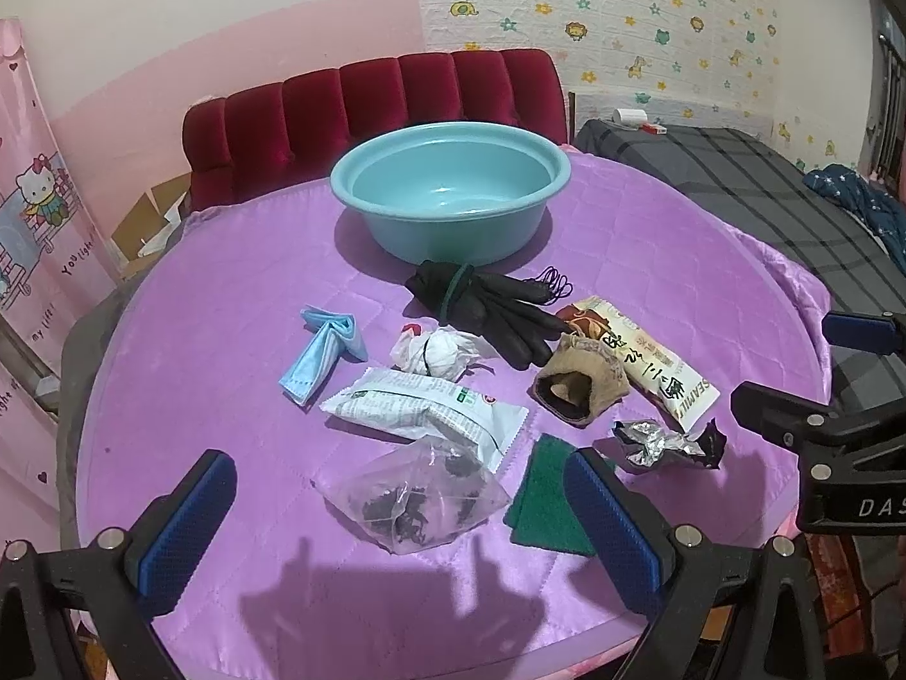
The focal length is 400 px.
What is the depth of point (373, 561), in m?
0.230
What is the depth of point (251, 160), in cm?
105.1
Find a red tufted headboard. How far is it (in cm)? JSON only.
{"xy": [251, 142], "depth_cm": 102.5}
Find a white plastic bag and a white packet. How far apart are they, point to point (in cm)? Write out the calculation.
White plastic bag: pixel (423, 493), depth ≈ 23.8 cm
White packet: pixel (398, 403), depth ≈ 26.9 cm
Difference in the image plane ≈ 5.6 cm
Depth difference = 26.9 - 23.8 = 3.1 cm
Total distance = √(difference in the image plane² + depth difference²) = √(5.6² + 3.1²) = 6.4 cm
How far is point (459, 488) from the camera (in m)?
0.238
